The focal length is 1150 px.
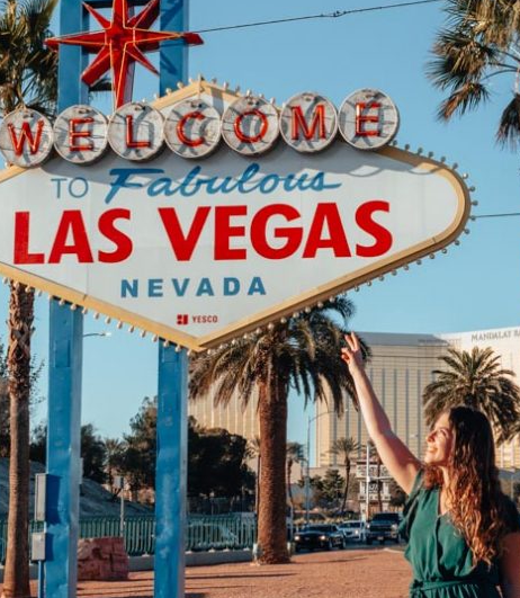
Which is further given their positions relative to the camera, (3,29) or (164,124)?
(3,29)

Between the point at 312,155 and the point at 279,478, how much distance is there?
64.4ft

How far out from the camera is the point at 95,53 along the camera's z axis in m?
16.2

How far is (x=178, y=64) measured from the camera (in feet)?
51.5

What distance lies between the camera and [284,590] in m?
22.4

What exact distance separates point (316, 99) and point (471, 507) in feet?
33.3

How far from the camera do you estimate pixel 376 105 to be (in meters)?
13.8

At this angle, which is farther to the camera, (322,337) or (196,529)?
(196,529)

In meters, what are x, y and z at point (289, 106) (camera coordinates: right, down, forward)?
(0.36, -2.32, 14.08)

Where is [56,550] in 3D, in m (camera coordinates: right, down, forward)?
(-2.66, 3.29, 15.02)

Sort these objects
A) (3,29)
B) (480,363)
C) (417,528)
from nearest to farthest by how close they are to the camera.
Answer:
(417,528) → (3,29) → (480,363)

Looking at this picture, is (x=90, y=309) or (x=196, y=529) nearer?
(x=90, y=309)

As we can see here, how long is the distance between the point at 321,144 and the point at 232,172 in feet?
3.94

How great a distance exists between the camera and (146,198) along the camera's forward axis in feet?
47.9

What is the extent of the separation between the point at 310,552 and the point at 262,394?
1723 cm

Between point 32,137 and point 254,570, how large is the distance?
18948 millimetres

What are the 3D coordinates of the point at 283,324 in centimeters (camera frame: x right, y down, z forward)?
(68, 76, 3373)

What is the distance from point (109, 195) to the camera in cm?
1471

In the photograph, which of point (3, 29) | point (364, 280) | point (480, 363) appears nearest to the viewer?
point (364, 280)

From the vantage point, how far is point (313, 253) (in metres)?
13.7

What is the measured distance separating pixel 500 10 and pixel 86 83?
9.26 metres

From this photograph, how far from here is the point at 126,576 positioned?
28020mm

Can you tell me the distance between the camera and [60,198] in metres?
14.8
